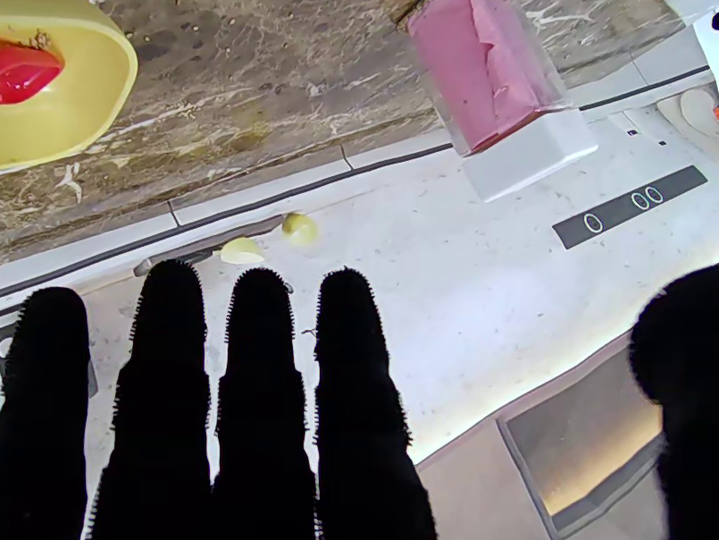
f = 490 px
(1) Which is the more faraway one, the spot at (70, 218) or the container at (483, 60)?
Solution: My answer is the spot at (70, 218).
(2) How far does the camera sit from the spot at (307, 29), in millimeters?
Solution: It's roughly 295 millimeters from the lens.
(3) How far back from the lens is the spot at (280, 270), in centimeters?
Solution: 54.6 centimeters or so.
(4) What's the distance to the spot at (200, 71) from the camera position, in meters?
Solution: Somewhere near 0.277 meters.
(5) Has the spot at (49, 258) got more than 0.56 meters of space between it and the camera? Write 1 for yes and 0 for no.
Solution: 0
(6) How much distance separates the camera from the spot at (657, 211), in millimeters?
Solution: I'd estimate 883 millimeters.
